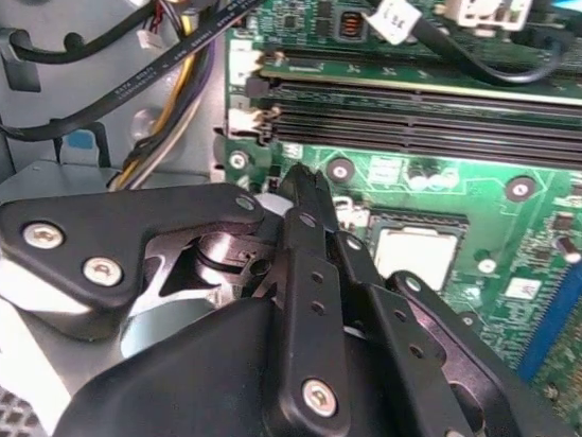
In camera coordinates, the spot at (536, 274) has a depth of 7.9 in.
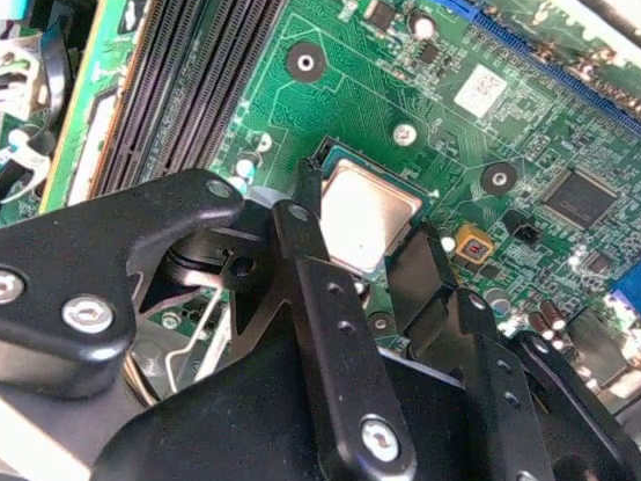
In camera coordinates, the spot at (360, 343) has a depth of 3.0 in.
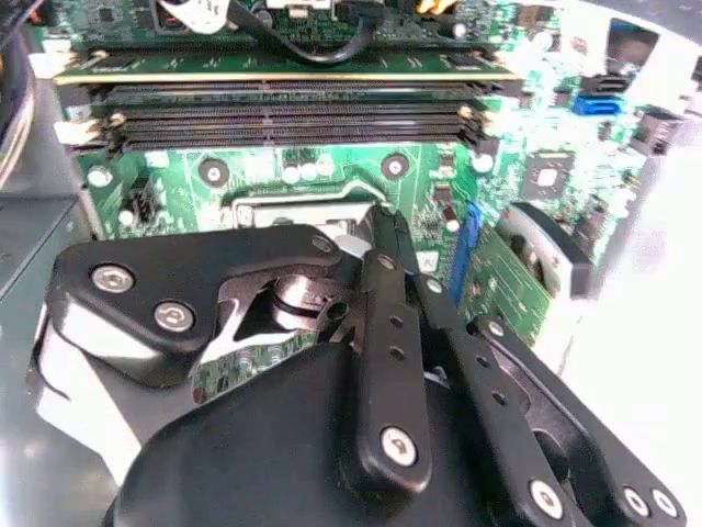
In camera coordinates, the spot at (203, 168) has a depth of 6.9 in.
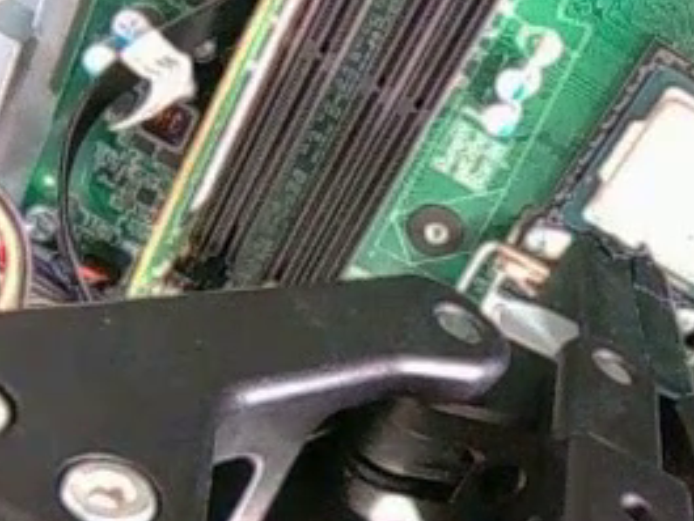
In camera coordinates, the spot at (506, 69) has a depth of 7.9 in.
